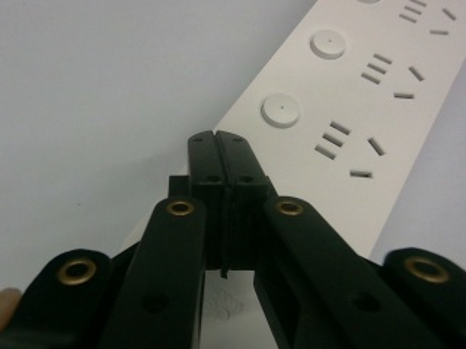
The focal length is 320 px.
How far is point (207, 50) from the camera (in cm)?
19.1
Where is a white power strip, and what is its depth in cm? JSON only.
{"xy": [351, 109], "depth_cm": 13.2}
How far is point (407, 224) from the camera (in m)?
0.145
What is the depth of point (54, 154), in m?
0.163
